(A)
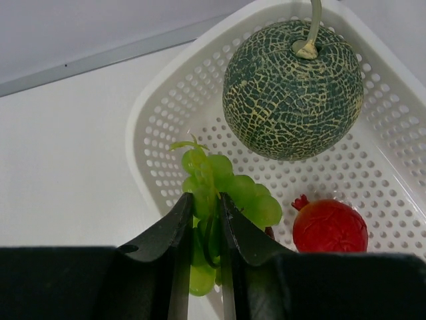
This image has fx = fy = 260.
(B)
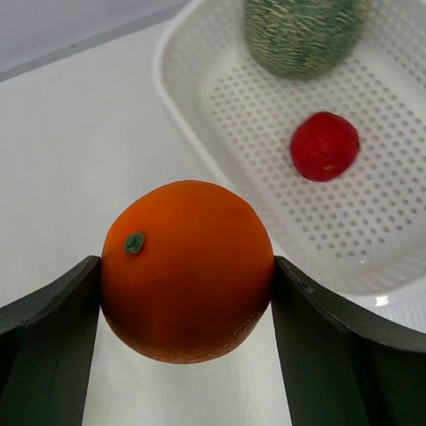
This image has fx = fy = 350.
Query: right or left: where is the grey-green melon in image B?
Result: right
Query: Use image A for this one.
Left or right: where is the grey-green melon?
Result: right
